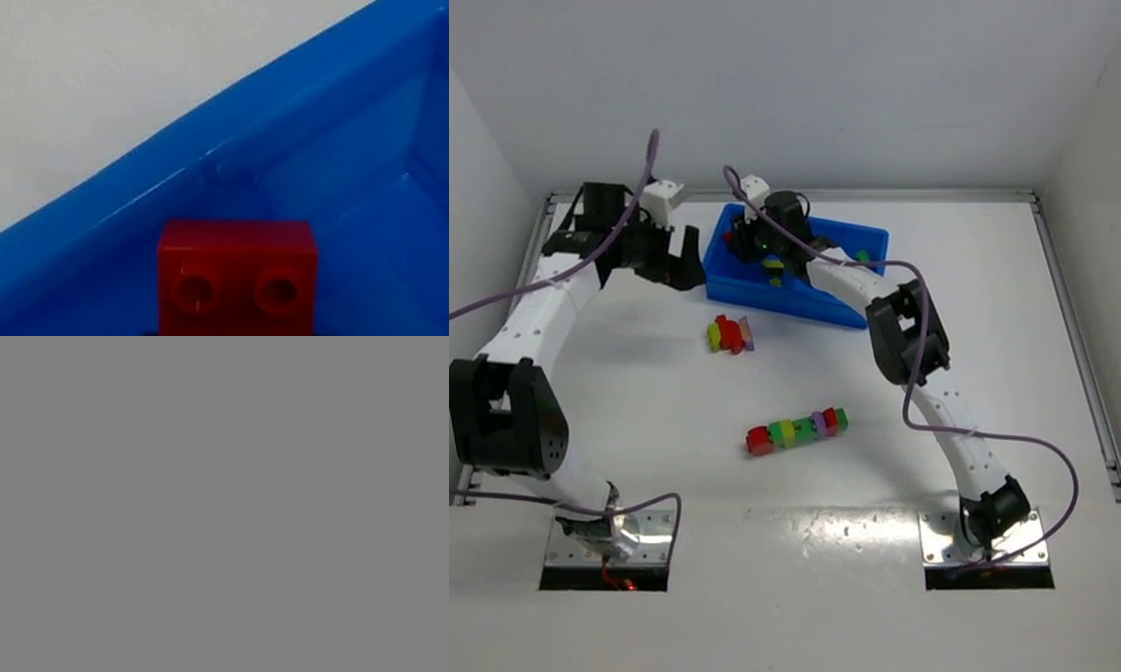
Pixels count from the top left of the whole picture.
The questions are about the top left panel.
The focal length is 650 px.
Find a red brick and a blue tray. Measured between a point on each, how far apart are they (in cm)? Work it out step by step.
Red brick: pixel (237, 302), depth ≈ 13.0 cm
Blue tray: pixel (253, 117), depth ≈ 13.4 cm
Offset in the image plane ≈ 3.8 cm
Depth offset = 13.4 − 13.0 = 0.4 cm
Straight-line distance = √(offset in the image plane² + depth offset²) = √(3.8² + 0.4²) = 3.8 cm
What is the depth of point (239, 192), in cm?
15.4
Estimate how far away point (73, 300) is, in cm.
15.0
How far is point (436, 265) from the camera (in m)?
0.19
